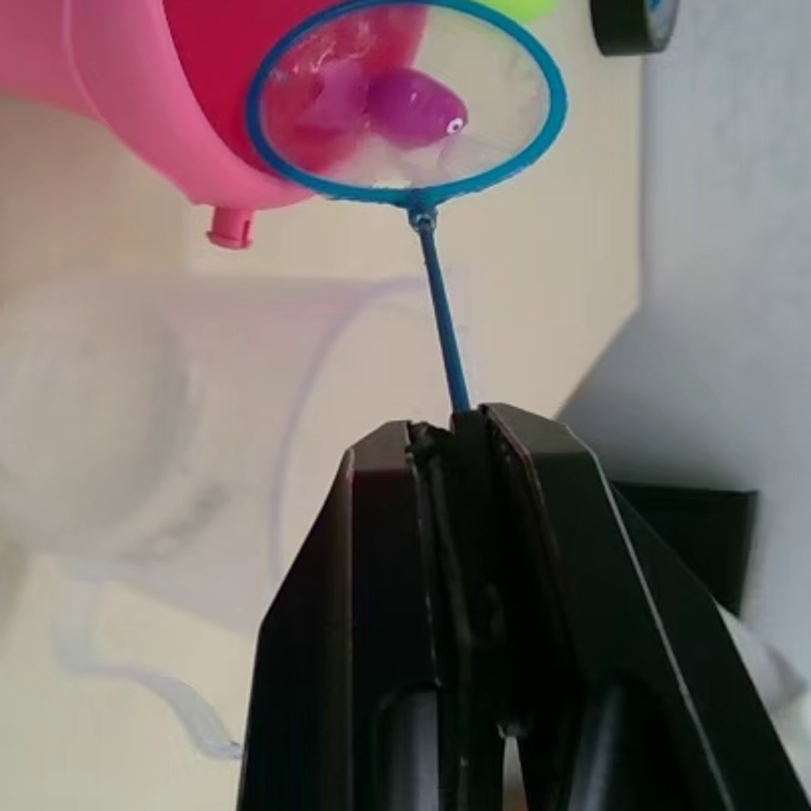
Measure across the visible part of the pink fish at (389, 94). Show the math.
Physical size ≈ 1.5 cm
Edges: (381, 134), (396, 68)
Size in the image = √((396 - 381)² + (134 - 68)²) = 68 px
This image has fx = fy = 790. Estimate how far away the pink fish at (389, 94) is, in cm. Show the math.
Distance = focal length × physical size / size in the image = 790 × 1.5 / 68 = 17.4 cm
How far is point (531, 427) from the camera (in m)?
0.083
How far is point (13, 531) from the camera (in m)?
0.220
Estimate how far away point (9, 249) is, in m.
0.208
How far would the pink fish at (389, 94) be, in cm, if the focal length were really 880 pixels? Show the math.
Distance = focal length × physical size / size in the image = 880 × 1.5 / 68 = 19.4 cm
